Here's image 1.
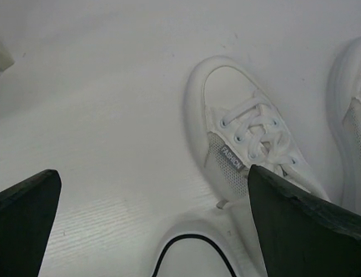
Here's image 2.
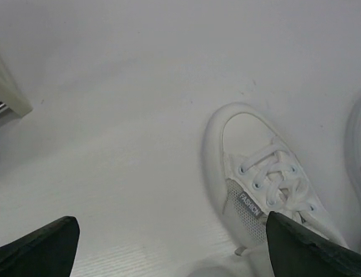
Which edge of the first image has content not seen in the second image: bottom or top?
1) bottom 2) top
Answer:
1) bottom
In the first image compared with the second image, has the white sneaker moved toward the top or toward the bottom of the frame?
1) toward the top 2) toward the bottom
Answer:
1) toward the top
